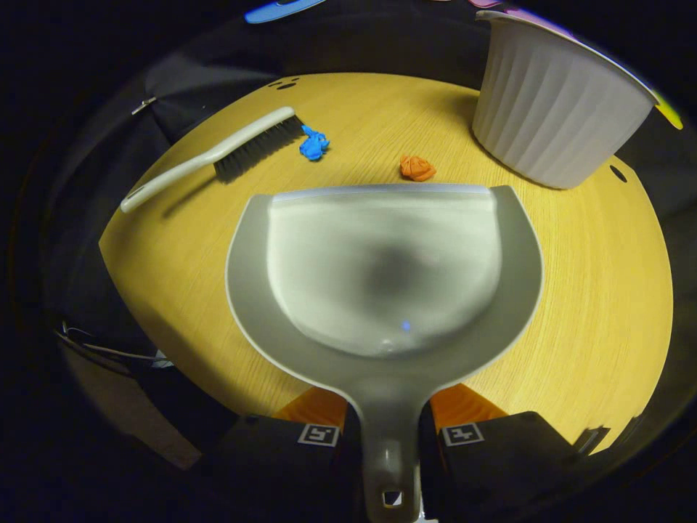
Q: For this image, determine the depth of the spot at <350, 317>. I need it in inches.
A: Approximately 6.4 in.
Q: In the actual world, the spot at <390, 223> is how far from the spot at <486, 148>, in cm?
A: Approximately 19.7 cm.
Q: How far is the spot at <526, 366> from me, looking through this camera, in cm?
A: Approximately 13.9 cm.
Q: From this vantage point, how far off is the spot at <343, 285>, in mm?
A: Approximately 172 mm.
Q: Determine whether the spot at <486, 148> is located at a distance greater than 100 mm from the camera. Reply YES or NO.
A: YES.
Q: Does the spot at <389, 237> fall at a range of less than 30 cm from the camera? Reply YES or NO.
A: YES.
